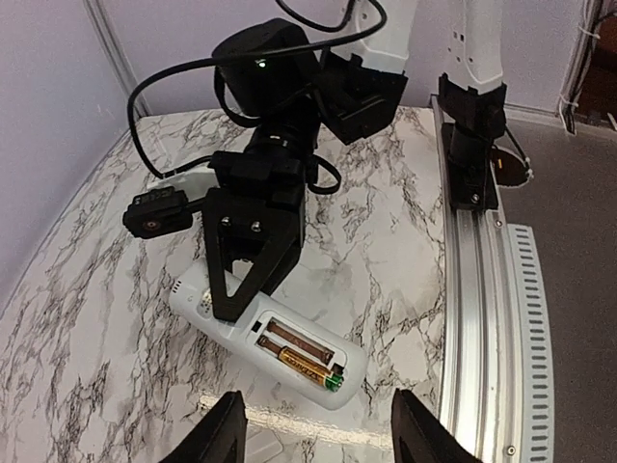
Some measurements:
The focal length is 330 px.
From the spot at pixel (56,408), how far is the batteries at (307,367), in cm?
approximately 38.5 cm
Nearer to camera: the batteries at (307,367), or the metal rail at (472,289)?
the batteries
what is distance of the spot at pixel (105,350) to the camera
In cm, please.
approximately 34.5 cm
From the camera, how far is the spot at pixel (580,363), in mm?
approximately 256 mm
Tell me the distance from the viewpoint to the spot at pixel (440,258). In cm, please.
approximately 36.7 cm
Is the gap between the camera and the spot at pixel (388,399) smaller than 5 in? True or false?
false
